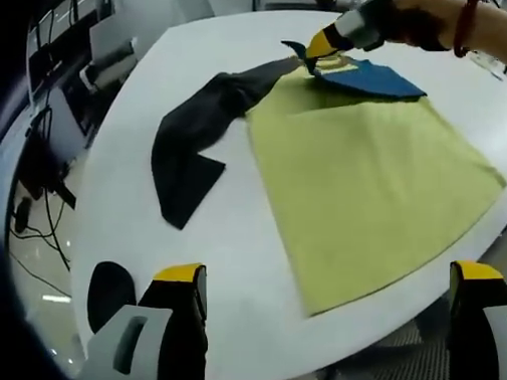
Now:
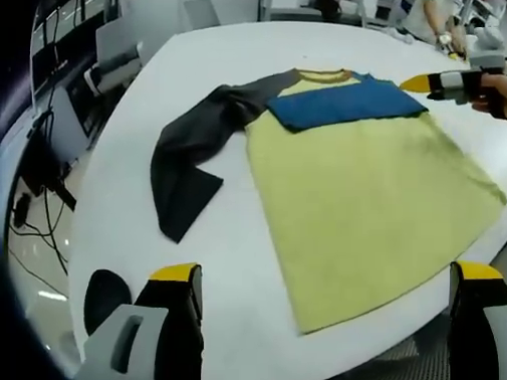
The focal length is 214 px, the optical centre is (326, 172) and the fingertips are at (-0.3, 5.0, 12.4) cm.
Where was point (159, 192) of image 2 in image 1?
[161, 181]
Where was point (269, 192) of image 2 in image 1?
[272, 176]
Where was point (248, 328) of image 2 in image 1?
[254, 315]
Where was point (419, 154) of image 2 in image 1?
[418, 138]
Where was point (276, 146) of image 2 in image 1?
[277, 131]
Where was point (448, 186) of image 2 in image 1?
[447, 169]
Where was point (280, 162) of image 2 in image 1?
[282, 146]
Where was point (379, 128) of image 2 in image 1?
[379, 112]
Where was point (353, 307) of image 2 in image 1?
[358, 288]
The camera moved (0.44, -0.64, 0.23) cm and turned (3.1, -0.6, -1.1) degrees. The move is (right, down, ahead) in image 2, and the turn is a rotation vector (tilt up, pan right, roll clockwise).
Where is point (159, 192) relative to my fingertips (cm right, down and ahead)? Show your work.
In image 1: (161, 181)
Lens distortion: too large to triangulate
Depth by eye ≈ 18.9 cm
Right of the camera ≈ -19.0 cm
Down from the camera ≈ 2.3 cm
From the fingertips = (right, down, depth) - fingertips = (-19.0, 2.3, 18.9) - (-0.3, 5.0, 12.4) = (-18.7, -2.7, 6.5) cm
Would closing now pinch that exact spot? no
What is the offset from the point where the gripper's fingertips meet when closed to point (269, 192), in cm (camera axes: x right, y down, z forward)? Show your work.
In image 1: (272, 176)
Lens distortion: small
Without the rotation = (272, 176) rotated by (-3.1, 0.6, 1.1) degrees = (274, 187)
Parallax in x = 274 - 269 = 5 px, too small to triangulate
Depth by eye ≈ 22.4 cm
Right of the camera ≈ -6.1 cm
Down from the camera ≈ 2.2 cm
From the fingertips = (right, down, depth) - fingertips = (-6.1, 2.2, 22.4) - (-0.3, 5.0, 12.4) = (-5.8, -2.8, 10.0) cm
Would closing now pinch that exact spot? no
